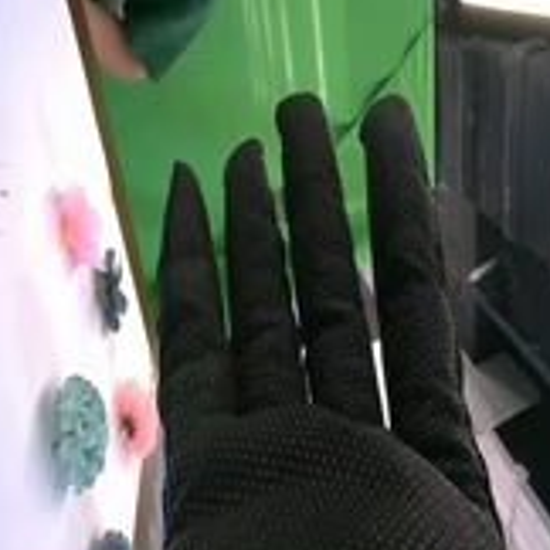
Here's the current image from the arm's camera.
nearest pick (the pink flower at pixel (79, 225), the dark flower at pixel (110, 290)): the pink flower
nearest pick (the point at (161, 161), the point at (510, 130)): the point at (161, 161)
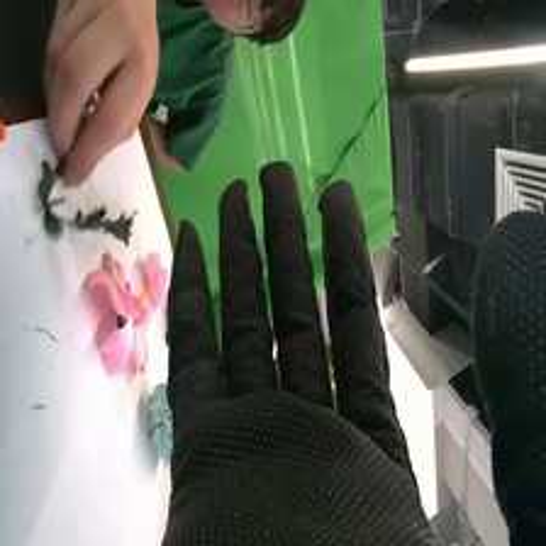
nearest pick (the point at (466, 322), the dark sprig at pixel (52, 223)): the dark sprig at pixel (52, 223)
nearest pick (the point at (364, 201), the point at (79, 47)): the point at (79, 47)
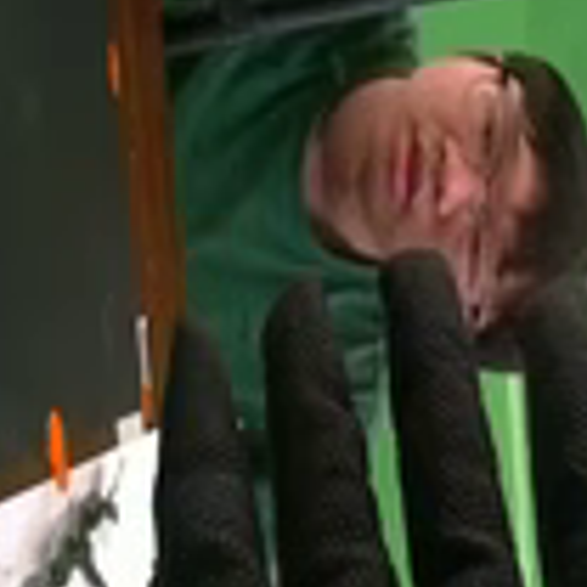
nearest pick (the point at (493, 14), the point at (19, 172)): the point at (19, 172)
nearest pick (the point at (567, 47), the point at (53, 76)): the point at (53, 76)
